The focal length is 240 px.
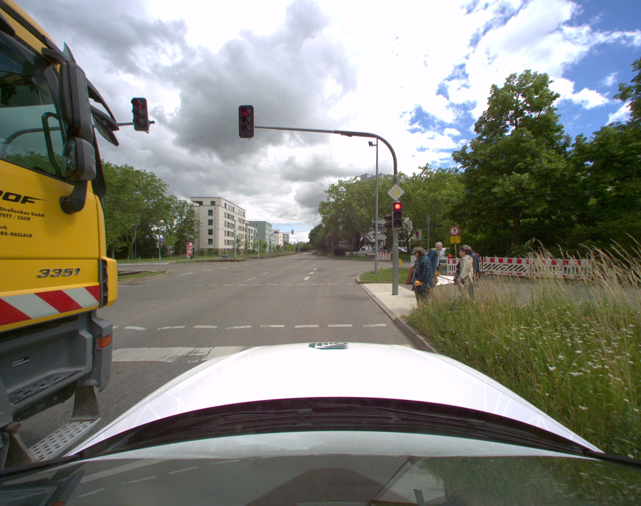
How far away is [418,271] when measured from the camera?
5762 mm

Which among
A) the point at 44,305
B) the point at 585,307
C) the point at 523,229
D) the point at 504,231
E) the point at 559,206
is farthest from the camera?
the point at 504,231

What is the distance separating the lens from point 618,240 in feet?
34.9

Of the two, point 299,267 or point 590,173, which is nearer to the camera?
point 590,173

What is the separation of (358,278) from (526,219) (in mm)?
15019

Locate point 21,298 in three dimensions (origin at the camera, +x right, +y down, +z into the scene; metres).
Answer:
(-1.66, 0.25, 1.31)

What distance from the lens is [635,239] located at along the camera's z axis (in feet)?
35.3

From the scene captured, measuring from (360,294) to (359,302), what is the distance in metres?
1.39

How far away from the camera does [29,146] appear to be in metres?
1.29

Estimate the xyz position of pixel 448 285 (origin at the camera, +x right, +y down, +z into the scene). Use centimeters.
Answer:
(245, 66, 476)

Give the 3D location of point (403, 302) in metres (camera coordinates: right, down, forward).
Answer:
(2.26, 1.43, 6.87)

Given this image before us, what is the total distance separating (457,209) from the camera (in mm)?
15757

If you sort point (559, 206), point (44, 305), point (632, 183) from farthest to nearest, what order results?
point (559, 206), point (632, 183), point (44, 305)

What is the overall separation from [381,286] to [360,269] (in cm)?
958

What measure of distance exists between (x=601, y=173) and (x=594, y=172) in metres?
0.31

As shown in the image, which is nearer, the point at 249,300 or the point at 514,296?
the point at 514,296

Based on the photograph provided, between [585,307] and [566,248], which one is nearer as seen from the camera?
[585,307]

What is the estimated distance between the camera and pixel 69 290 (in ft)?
5.20

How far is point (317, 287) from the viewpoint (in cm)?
1001

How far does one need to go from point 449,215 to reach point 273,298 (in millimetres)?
13723

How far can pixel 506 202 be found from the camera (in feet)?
44.5

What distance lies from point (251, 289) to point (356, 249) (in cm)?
4691

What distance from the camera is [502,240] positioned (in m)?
18.3
